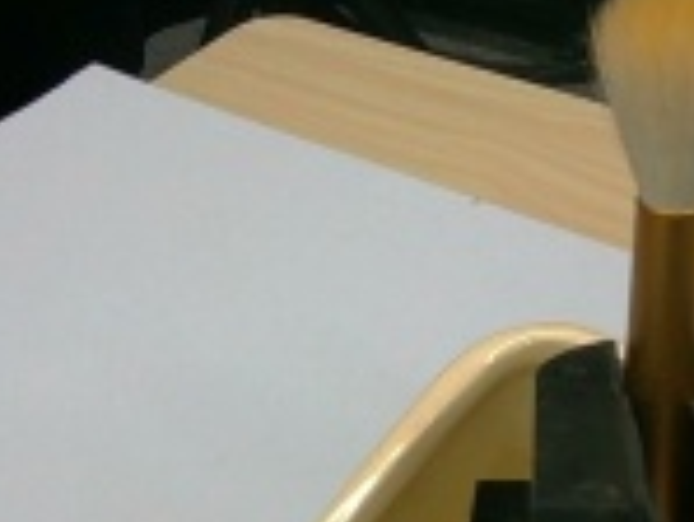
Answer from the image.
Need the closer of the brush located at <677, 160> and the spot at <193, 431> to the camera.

the brush located at <677, 160>

